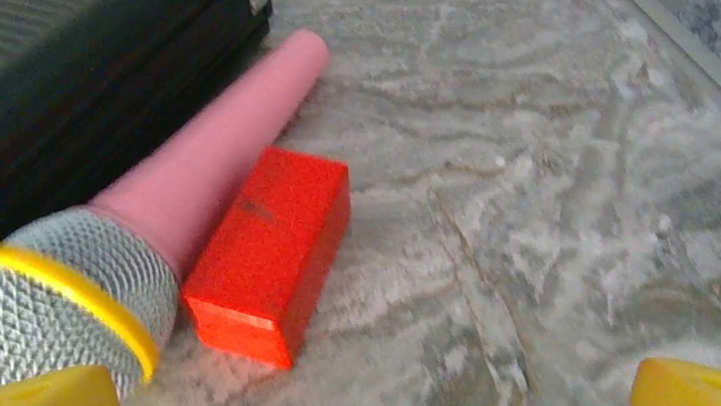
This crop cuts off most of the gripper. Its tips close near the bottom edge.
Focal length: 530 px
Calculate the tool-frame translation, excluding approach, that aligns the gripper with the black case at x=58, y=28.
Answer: Go 9.4 centimeters to the left and 4.9 centimeters up.
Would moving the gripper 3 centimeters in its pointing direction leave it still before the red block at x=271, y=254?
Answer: yes
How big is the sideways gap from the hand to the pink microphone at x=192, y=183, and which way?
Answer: Should be 5.6 centimeters to the left.
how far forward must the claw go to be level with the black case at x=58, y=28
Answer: 9.2 centimeters along the approach axis.
